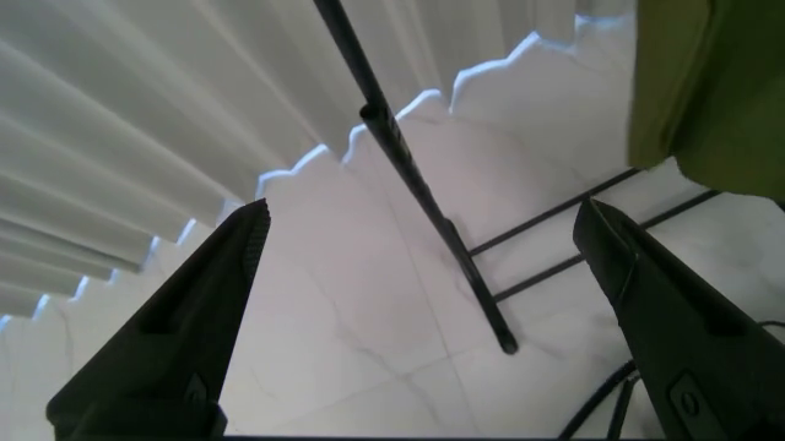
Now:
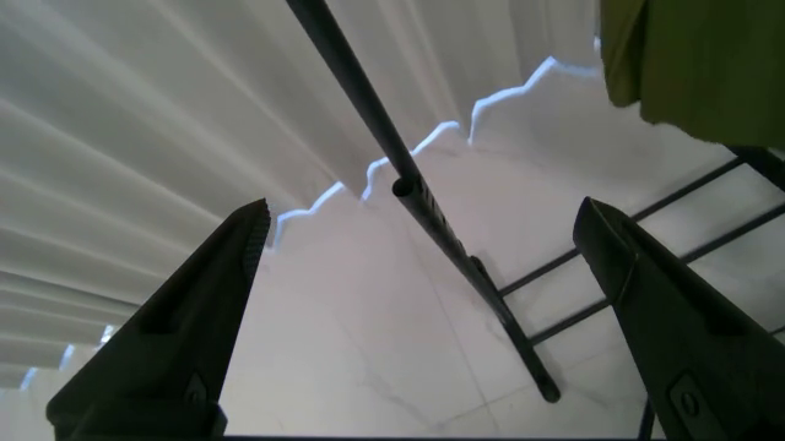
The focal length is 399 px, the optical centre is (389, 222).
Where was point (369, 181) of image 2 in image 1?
[351, 145]
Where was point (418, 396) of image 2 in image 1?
[387, 347]
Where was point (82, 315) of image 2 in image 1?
[59, 263]
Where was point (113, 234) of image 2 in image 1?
[93, 181]
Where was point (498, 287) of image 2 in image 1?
[468, 248]
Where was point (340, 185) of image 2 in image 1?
[322, 147]
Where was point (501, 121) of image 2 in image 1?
[482, 93]
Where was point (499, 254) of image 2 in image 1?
[471, 218]
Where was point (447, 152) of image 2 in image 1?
[428, 120]
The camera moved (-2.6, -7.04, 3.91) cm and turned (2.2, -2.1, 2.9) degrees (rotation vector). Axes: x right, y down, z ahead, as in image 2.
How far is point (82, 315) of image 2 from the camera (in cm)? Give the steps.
Same point in image 1: (59, 263)
Lens distortion: small
Corrected for the turn = (59, 263) rotated by (-2.2, 2.1, -2.9) degrees = (84, 293)
Disparity in y = 293 − 315 = -22 px
Pixels from centre = 293 − 222 = 71 px
Depth = (focal length × move down − pixels from centre × move ahead) ÷ disparity = (399 × (-7.04) − 71 × 3.91) ÷ (-22) = (-2808.96 − 277.61) ÷ (-22) = -3086.57 ÷ (-22) = 140.3 cm
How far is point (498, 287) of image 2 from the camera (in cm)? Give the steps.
Same point in image 1: (468, 248)
Lens distortion: small
Corrected for the turn = (468, 248) rotated by (-2.2, 2.1, -2.9) degrees = (485, 259)
Disparity in y = 259 − 287 = -28 px
Pixels from centre = 259 − 222 = 37 px
Depth = (focal length × move down − pixels from centre × move ahead) ÷ disparity = (399 × (-7.04) − 37 × 3.91) ÷ (-28) = (-2808.96 − 144.67) ÷ (-28) = -2953.63 ÷ (-28) = 105.5 cm
